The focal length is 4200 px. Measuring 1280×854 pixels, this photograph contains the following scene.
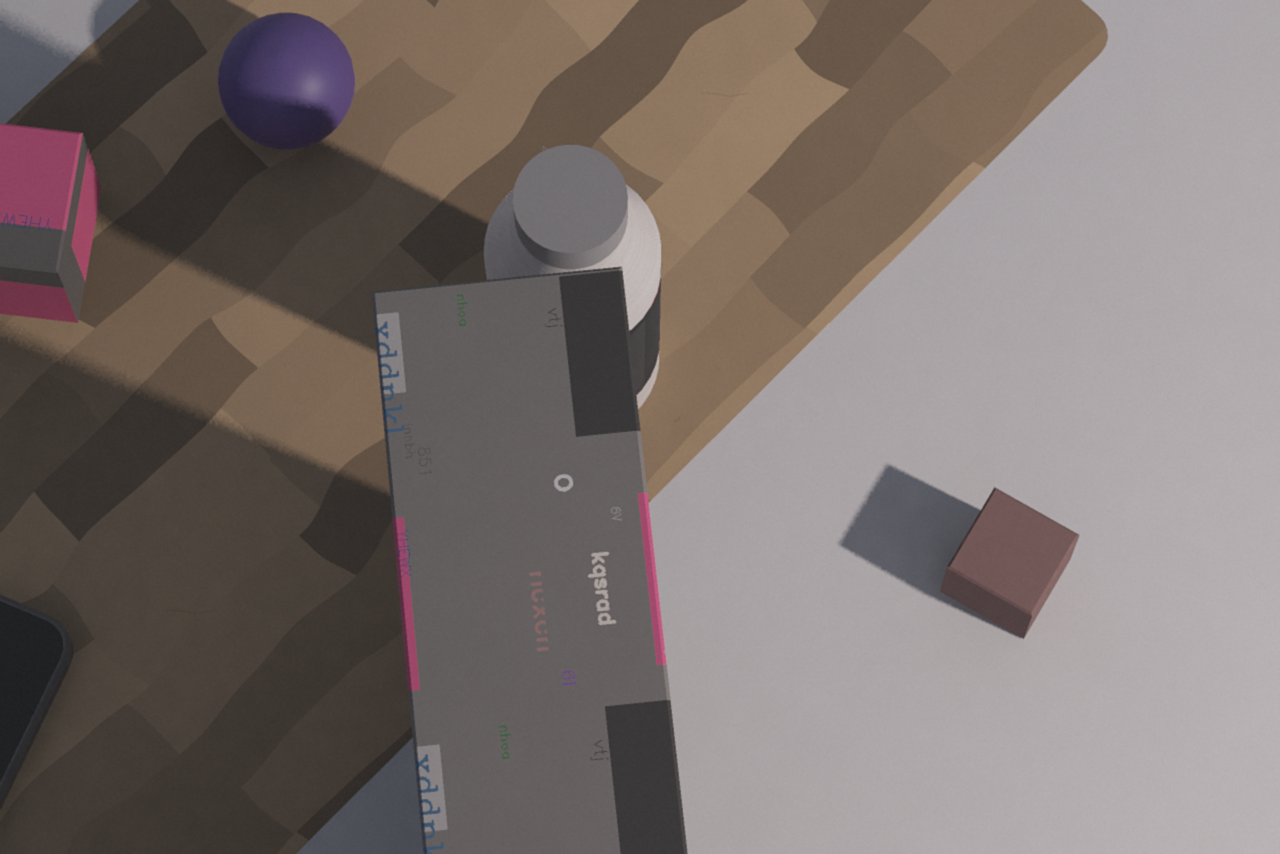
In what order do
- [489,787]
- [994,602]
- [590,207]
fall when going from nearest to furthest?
[489,787]
[590,207]
[994,602]

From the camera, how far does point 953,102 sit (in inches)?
48.95

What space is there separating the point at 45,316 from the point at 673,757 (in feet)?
1.26

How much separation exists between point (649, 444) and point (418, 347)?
0.966ft

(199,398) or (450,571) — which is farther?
(199,398)

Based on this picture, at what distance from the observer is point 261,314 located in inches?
48.17

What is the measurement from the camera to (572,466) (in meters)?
0.92

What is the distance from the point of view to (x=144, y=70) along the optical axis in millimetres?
1246

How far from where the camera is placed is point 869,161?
48.73 inches

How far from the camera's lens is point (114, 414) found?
121.5 cm

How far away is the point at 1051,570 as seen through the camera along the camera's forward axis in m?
1.17

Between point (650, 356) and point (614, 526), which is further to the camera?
point (650, 356)

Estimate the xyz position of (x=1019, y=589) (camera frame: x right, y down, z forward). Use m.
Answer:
(0.106, 0.045, 1.171)

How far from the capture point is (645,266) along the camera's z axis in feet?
3.68

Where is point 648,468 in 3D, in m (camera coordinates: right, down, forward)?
(0.002, 0.012, 1.210)

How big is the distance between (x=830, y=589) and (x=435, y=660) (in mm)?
313

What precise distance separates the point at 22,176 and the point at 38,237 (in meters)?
0.02
